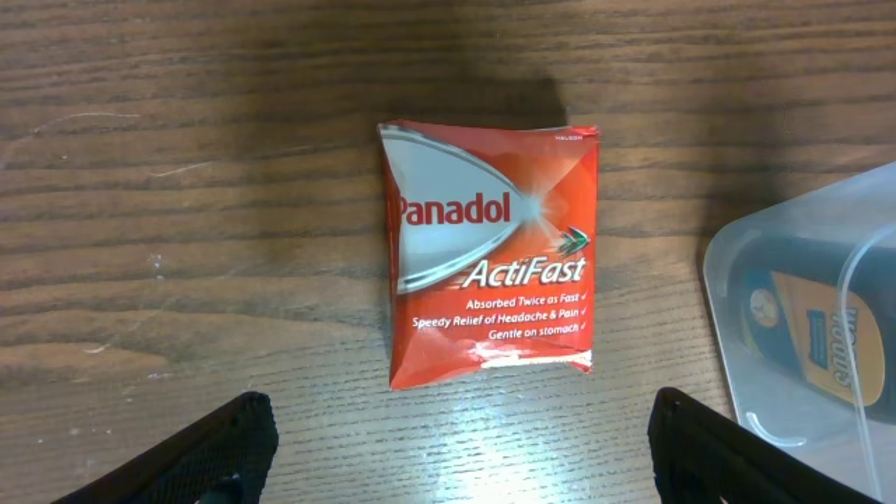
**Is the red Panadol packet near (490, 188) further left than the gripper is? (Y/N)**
N

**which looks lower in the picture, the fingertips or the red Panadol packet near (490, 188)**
the fingertips

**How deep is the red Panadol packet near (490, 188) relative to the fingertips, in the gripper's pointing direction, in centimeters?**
6.1 cm

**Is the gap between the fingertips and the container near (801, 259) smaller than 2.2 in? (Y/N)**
N

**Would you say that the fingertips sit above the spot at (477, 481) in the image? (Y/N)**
Y

